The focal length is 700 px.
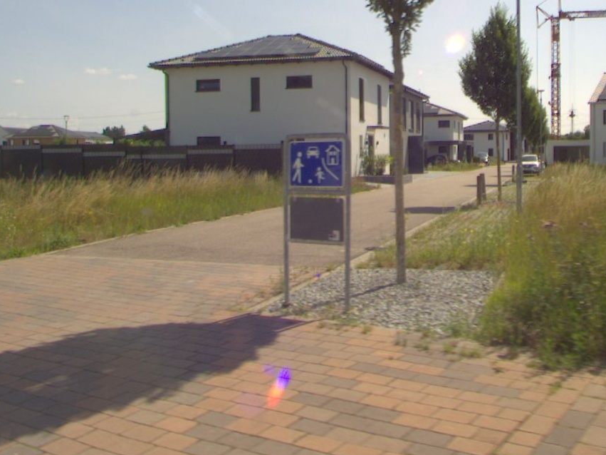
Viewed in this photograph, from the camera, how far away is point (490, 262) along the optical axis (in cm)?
918

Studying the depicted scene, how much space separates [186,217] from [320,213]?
13.5 feet

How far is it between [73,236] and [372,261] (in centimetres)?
506

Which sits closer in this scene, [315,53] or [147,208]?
[147,208]

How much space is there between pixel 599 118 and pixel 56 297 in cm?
6270

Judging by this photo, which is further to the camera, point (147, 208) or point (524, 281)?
point (147, 208)

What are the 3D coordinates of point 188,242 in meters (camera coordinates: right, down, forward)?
(-1.94, 0.23, 12.21)

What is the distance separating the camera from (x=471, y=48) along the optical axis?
838 inches

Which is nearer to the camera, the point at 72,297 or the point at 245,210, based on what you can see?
the point at 72,297

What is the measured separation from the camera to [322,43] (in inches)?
1502

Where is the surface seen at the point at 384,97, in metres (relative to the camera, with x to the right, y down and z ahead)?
(4.99, -7.70, 42.28)

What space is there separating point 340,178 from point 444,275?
2669 millimetres

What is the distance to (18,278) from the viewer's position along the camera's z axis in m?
9.00

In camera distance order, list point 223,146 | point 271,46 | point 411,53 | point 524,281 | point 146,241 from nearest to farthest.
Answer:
point 524,281, point 411,53, point 146,241, point 223,146, point 271,46

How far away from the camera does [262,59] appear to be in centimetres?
3663

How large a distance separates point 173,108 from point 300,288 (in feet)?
107

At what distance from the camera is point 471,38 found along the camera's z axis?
2121cm

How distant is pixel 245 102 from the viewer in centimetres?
3757

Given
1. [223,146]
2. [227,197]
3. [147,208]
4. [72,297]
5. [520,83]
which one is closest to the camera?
[72,297]

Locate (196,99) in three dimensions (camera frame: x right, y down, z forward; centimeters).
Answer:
(-580, -677, 3855)

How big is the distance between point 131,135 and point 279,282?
34.3 meters

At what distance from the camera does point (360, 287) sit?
751 centimetres

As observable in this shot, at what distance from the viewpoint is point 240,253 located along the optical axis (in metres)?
10.9
